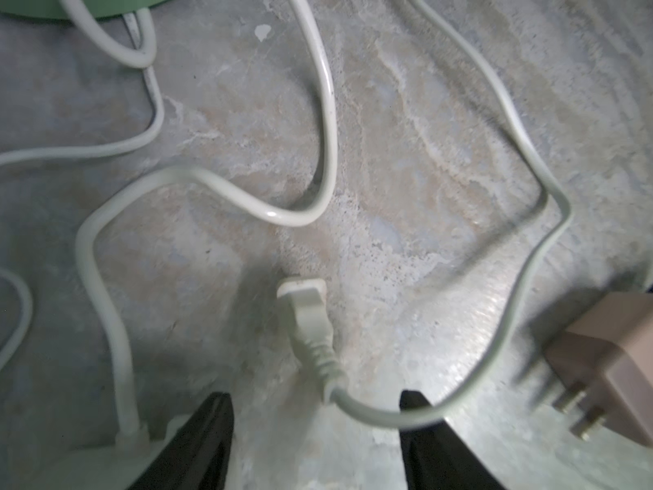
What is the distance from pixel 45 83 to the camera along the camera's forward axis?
12.0 cm

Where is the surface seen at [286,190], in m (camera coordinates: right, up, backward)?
(-0.019, 0.024, -0.130)

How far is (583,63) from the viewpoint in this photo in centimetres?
14.5

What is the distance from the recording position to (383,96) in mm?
135

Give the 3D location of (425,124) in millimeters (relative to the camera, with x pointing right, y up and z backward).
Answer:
(48, 55, -137)

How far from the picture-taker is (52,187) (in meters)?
0.12

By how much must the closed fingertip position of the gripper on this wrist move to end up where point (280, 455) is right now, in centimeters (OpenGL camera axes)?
(-1.7, -3.9, -2.9)

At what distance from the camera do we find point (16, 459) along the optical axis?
0.370 feet

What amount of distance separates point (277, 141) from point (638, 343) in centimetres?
17.1

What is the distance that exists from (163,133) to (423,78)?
5.02 inches

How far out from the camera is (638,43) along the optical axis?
0.15m

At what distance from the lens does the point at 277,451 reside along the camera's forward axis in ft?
0.41

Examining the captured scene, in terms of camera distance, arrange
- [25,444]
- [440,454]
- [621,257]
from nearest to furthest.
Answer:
[440,454], [25,444], [621,257]

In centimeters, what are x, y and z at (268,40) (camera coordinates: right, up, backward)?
(-2.8, 9.2, -13.1)

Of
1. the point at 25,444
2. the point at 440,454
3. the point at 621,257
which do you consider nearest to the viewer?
the point at 440,454

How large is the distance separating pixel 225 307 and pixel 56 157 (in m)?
0.10

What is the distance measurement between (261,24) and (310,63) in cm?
2.9

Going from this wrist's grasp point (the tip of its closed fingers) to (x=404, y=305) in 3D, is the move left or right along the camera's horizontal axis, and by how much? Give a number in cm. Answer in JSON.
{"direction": "right", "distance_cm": 4.1}

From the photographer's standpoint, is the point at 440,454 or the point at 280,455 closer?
the point at 440,454

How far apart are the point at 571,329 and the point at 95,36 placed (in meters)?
0.24

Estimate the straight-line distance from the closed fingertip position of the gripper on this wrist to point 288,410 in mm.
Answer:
39

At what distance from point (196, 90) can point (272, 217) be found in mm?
68

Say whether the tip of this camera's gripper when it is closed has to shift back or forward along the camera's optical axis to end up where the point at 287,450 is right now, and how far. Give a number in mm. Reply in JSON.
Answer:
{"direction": "forward", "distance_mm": 29}

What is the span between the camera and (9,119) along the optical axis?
0.12 metres

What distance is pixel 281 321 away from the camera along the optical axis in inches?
4.98

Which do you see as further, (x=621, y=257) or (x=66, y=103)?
(x=621, y=257)
